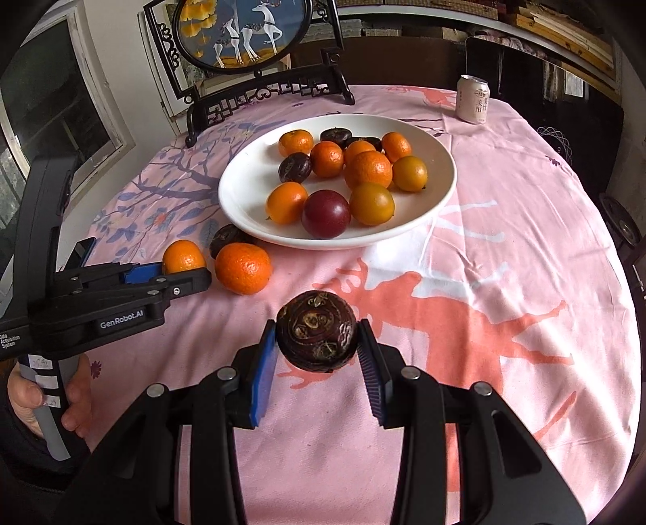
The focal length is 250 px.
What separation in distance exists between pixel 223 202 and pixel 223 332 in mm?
122

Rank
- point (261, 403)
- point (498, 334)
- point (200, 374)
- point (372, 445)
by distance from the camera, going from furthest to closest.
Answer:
point (200, 374), point (498, 334), point (372, 445), point (261, 403)

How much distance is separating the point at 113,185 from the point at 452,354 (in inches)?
56.87

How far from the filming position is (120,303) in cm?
9.4

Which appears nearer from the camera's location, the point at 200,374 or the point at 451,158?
the point at 200,374

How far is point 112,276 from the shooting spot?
15.1 cm

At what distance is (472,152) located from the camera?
0.270 m

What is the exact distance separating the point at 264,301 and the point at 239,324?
2.7 centimetres

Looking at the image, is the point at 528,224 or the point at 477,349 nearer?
the point at 477,349

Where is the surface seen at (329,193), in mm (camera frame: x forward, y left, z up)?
(190, -8, 56)

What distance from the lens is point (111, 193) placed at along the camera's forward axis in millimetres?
890

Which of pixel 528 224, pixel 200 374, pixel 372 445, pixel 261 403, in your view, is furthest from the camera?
pixel 528 224

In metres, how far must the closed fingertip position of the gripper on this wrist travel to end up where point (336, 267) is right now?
0.079

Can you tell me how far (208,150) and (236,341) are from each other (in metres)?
0.401

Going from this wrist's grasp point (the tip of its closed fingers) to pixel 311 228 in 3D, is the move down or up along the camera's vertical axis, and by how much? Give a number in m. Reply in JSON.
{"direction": "up", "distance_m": 0.064}

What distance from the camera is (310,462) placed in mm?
114

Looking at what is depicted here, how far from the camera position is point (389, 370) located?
78mm

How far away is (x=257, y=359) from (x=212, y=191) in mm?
286

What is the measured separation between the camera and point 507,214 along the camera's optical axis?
0.200 meters

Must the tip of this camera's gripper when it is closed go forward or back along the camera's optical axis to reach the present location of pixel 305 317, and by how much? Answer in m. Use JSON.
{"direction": "back", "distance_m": 0.019}

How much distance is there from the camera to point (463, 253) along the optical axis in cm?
18.5

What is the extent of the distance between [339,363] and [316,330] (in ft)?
0.059

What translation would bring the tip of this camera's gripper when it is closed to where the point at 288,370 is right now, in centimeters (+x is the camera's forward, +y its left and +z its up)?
(2.5, 2.2, -3.5)

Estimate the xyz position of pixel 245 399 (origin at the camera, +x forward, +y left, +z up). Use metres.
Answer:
(0.067, 0.023, -0.042)

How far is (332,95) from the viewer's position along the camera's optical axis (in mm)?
496

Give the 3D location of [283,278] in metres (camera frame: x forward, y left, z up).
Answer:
(0.203, 0.030, -0.012)

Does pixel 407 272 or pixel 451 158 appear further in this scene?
pixel 451 158
